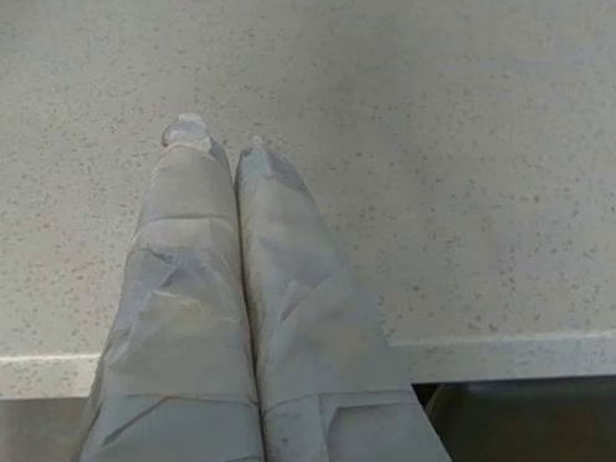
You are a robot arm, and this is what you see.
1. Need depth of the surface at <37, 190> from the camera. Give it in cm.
42.3 centimeters
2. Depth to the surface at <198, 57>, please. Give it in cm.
51.1 centimeters
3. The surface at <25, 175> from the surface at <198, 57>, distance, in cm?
14.4 centimeters
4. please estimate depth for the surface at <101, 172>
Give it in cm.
43.7 centimeters
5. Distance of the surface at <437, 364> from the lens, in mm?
409 millimeters
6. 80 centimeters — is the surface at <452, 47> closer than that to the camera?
yes
